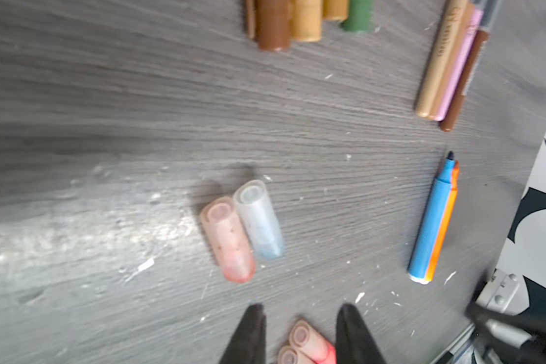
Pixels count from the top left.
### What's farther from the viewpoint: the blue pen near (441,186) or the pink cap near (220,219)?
The blue pen

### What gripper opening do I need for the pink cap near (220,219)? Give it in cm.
About 1.5cm

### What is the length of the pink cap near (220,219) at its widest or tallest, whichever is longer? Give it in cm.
About 3.9cm

